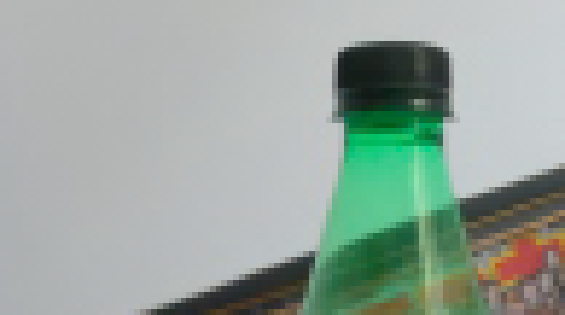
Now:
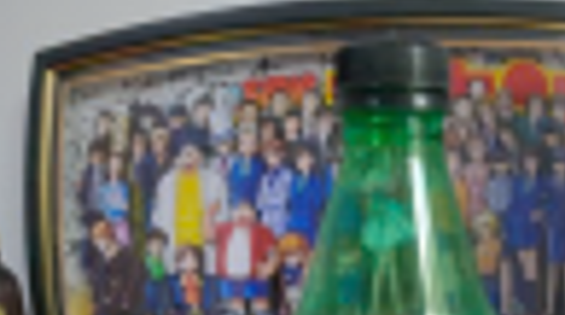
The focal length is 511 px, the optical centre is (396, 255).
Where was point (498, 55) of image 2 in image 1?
[560, 219]
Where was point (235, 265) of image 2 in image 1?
out of view
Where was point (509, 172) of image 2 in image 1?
out of view
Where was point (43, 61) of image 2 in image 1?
out of view
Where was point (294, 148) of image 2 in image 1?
out of view
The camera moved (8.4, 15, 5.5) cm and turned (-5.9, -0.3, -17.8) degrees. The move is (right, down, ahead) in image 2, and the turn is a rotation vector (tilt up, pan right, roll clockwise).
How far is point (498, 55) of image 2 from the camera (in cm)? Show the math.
Match in image 1: (560, 219)
Lens distortion: too large to triangulate
Estimated depth: about 43.4 cm
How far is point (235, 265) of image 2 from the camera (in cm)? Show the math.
Match in image 1: out of view, so can't triangulate
Estimated depth: about 43.8 cm
